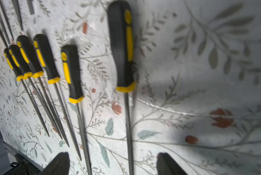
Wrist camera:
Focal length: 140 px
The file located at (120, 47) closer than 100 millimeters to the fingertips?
Yes
